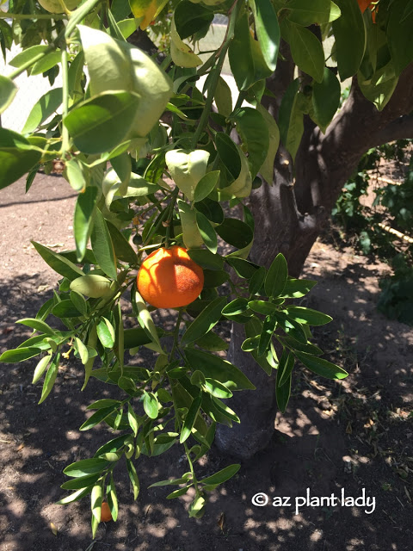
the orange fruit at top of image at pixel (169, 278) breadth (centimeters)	6.4
